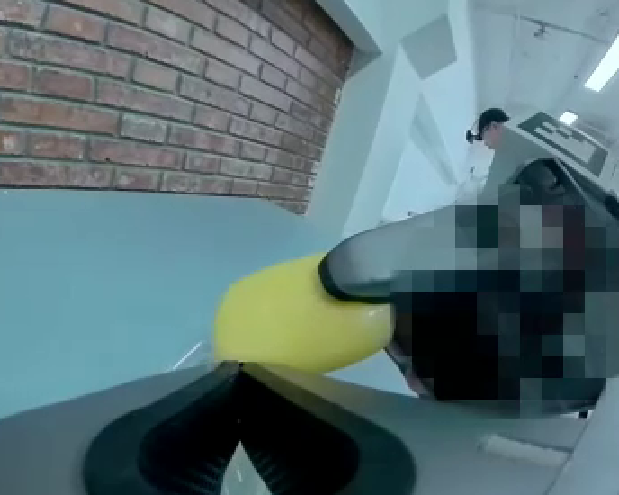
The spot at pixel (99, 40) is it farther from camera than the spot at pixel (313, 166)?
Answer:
No
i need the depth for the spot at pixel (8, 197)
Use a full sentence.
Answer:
Measured from the camera, the spot at pixel (8, 197) is 26.7 cm away.
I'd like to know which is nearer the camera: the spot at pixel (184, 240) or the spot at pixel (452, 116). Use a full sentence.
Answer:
Depth-wise, of the spot at pixel (184, 240) and the spot at pixel (452, 116), the nearer is the spot at pixel (184, 240).
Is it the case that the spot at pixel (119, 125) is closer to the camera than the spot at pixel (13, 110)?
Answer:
No
